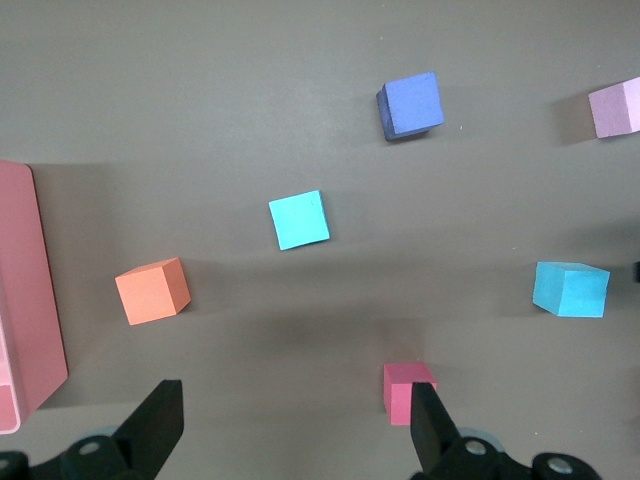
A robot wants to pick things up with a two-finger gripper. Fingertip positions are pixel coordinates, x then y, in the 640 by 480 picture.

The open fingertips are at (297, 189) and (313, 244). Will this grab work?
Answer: Yes

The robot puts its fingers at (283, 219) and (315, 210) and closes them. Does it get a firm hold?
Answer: No

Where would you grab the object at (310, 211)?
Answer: [[269, 225], [331, 211]]

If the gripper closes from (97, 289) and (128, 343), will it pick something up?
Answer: No

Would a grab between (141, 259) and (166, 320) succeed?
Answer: Yes

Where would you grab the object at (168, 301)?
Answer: [[132, 262], [176, 317]]

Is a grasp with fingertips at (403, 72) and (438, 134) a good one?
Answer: Yes

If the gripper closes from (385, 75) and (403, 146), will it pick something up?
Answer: Yes

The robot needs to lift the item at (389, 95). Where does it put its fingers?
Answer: [[393, 78], [407, 141]]

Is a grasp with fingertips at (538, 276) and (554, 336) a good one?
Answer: No

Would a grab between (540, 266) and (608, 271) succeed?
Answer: Yes

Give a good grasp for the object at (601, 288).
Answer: [[569, 319], [575, 258]]

